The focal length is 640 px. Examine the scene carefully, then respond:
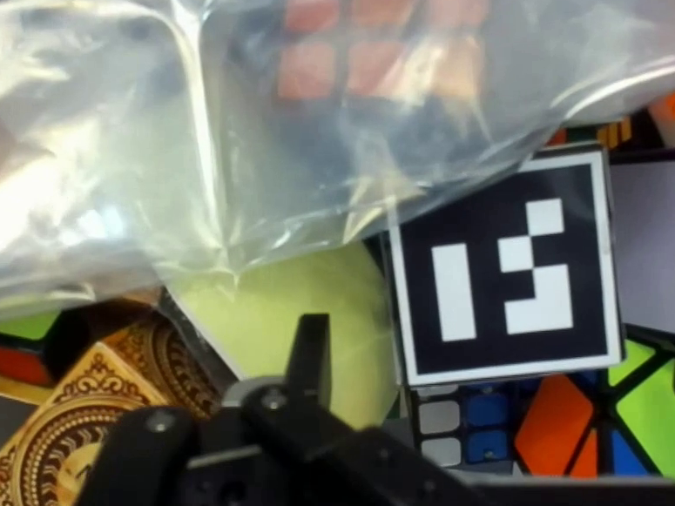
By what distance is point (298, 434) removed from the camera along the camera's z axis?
0.345ft

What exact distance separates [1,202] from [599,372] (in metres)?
0.171

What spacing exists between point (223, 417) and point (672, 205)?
138 mm

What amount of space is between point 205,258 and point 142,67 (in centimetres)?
4.8

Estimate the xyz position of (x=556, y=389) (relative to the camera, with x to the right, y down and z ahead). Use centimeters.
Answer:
(7.3, 4.6, 20.9)

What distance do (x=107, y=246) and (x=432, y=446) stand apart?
150 mm

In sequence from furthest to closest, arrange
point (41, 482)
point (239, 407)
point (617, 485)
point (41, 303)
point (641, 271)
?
1. point (641, 271)
2. point (41, 482)
3. point (41, 303)
4. point (239, 407)
5. point (617, 485)

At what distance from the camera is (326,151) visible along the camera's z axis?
0.157 m

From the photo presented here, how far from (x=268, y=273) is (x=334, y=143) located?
0.043 m

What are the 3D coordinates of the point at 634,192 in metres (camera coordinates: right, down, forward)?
(0.089, -0.018, 0.186)

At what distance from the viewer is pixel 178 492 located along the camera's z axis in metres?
0.098

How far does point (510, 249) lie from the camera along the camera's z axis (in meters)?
0.156

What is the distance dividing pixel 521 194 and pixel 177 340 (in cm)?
10.0

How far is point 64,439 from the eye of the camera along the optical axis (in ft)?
0.538

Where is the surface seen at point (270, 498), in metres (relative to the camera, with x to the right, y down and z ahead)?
(-0.012, 0.045, 0.118)

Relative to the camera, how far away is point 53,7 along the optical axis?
150mm

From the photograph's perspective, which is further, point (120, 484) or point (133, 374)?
point (133, 374)

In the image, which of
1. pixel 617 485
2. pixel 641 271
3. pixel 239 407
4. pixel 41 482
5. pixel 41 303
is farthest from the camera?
pixel 641 271

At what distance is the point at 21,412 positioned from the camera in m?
0.170

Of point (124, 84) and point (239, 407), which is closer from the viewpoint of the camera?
point (239, 407)

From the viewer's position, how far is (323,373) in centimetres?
13.2

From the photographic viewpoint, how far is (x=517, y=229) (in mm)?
156

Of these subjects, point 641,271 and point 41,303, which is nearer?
point 41,303
